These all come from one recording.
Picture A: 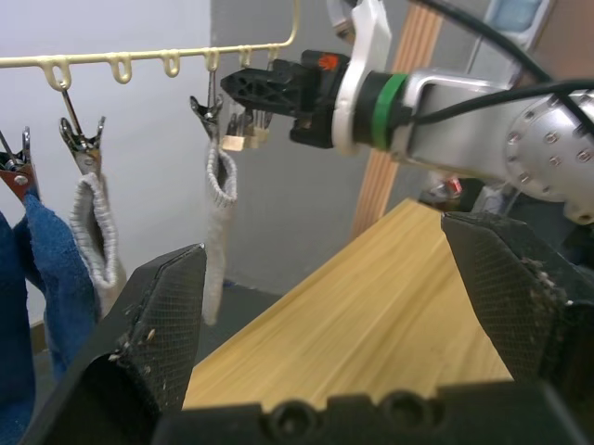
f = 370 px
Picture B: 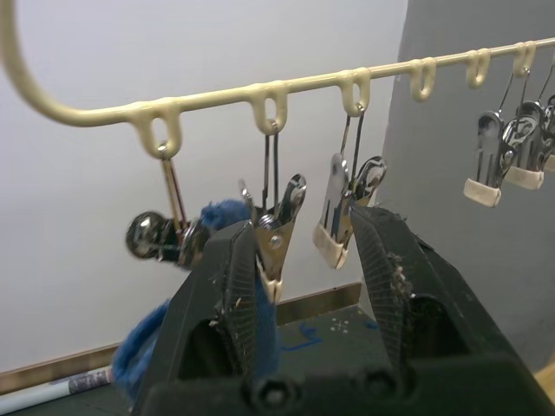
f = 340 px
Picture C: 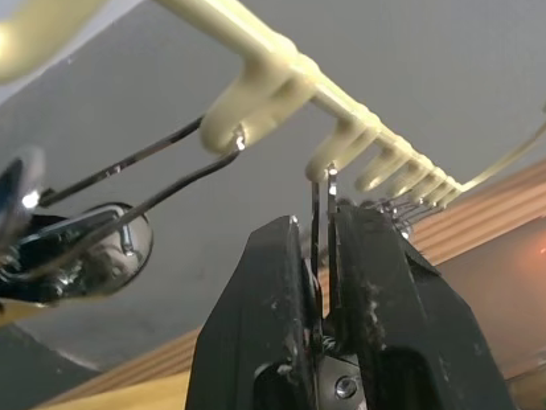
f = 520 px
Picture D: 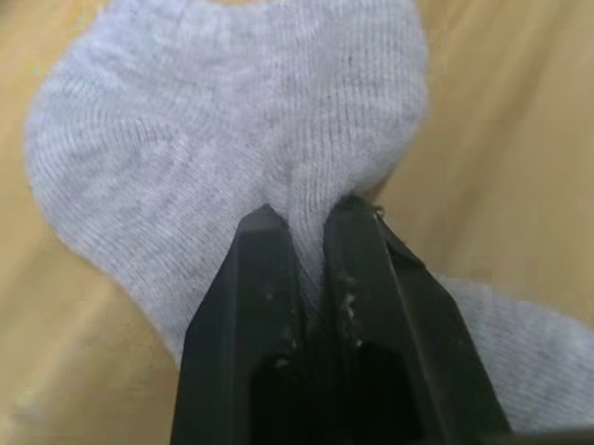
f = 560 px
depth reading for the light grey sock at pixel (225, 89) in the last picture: 11.8 cm
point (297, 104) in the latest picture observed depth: 10.4 cm
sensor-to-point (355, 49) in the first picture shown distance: 21.1 cm
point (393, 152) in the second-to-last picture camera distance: 15.7 cm
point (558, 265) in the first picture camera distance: 6.8 cm
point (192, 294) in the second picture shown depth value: 7.2 cm
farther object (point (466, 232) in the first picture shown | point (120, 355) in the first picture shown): point (466, 232) in the first picture shown
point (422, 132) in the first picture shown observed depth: 20.7 cm
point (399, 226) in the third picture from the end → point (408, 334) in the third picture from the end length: 2.6 cm
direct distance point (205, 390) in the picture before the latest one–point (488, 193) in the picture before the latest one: 44.2 cm
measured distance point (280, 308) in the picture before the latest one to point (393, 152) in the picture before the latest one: 9.7 cm
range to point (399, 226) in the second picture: 8.4 cm
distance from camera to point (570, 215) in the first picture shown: 19.6 cm
